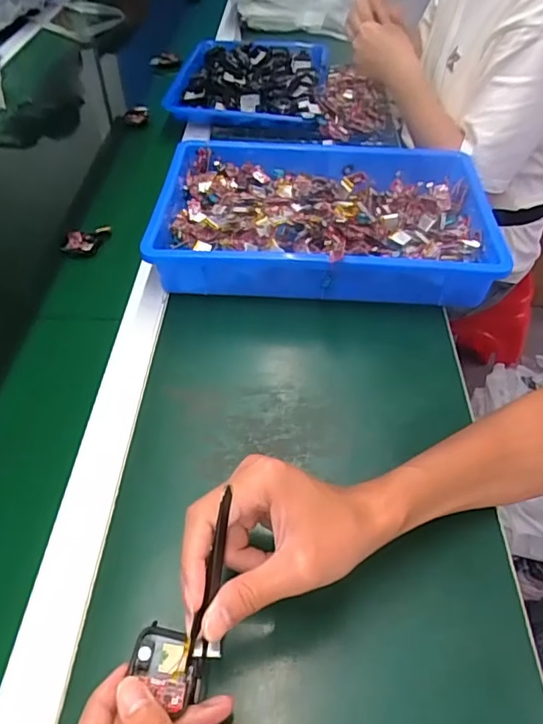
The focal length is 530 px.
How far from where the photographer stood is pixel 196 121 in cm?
82.3

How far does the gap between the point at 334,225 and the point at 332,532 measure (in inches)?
13.56

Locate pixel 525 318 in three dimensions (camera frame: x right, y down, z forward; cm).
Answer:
(50.1, -8.5, 104.8)

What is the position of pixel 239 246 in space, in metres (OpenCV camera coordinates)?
(-0.034, -0.124, 0.570)

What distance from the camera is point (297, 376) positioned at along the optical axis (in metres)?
0.504

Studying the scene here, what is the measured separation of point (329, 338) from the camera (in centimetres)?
54.9

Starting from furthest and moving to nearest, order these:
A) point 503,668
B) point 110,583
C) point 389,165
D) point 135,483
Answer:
point 389,165 > point 135,483 > point 110,583 > point 503,668

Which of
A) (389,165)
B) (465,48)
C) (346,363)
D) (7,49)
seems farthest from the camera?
(7,49)

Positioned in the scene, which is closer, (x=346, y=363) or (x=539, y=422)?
(x=539, y=422)

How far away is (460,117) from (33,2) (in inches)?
41.09

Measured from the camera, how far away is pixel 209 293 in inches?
22.57

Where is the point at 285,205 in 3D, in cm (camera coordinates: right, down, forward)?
(1.5, -17.4, 59.1)

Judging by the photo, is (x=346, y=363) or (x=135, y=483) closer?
(x=135, y=483)

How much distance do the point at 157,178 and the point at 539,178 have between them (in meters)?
0.605

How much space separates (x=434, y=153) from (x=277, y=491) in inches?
20.75

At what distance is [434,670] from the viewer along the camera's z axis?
34.2 cm

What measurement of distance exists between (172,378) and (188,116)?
501 mm

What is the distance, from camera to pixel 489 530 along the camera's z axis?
396 millimetres

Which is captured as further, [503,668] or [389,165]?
[389,165]

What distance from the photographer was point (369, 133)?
0.816m

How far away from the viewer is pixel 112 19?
4.170 ft

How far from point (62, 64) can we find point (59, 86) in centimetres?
4.5

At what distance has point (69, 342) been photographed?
53.1cm
